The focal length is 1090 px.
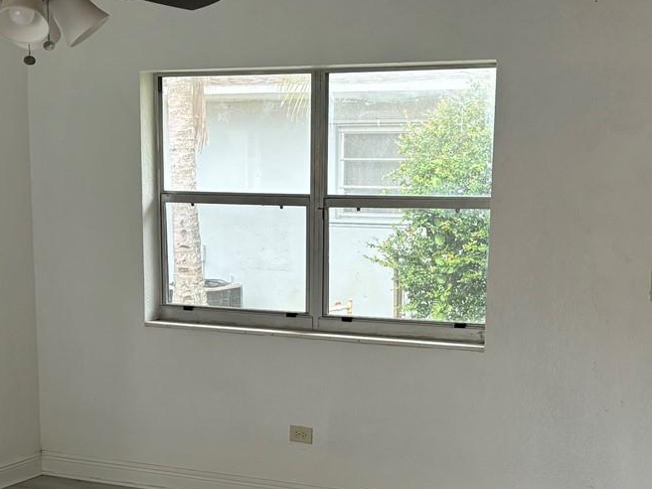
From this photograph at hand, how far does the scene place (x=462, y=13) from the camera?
15.5 feet

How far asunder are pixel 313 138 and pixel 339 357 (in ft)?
3.30

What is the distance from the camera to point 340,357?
5.04 meters

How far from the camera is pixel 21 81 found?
559 cm

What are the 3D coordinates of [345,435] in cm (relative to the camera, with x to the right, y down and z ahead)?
(9, 89, 504)

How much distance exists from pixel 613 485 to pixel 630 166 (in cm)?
132

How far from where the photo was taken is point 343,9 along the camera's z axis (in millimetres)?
4927

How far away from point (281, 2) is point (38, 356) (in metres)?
2.22

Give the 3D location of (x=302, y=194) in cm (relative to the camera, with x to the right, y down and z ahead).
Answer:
(-11, -22, 516)

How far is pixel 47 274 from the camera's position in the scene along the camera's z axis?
5658mm

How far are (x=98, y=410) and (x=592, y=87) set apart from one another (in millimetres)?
2903

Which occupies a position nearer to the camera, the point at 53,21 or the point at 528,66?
the point at 53,21

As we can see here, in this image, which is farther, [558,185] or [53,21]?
[558,185]

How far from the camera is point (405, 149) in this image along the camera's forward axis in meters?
4.96

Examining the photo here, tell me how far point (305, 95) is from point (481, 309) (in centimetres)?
127

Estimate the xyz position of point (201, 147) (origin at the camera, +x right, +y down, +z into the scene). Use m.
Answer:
(-0.60, -0.46, 5.39)

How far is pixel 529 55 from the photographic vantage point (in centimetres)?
462

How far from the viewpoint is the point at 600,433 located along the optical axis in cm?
454

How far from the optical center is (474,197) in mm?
4814

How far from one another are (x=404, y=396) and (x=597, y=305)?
0.97 meters

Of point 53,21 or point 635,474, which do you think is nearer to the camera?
point 53,21
